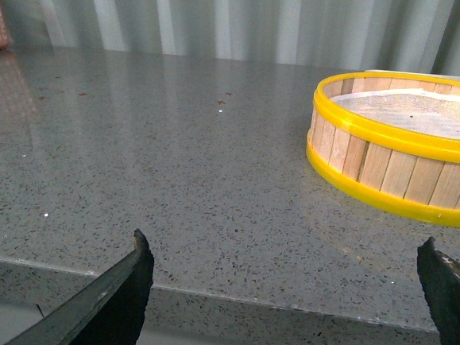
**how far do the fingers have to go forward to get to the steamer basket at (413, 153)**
12.5 cm

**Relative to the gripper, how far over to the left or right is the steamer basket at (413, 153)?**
right: 10.2 cm

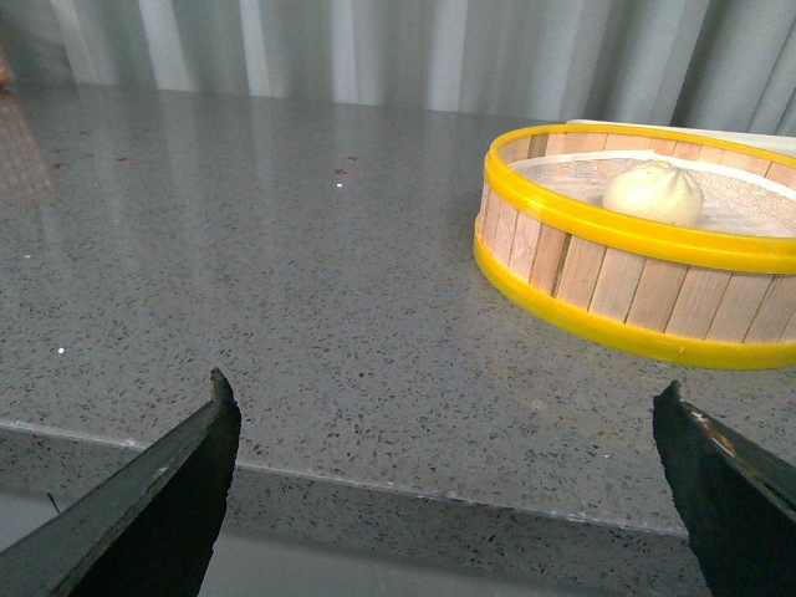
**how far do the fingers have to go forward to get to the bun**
21.1 cm

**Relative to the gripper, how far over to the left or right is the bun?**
right: 14.6 cm

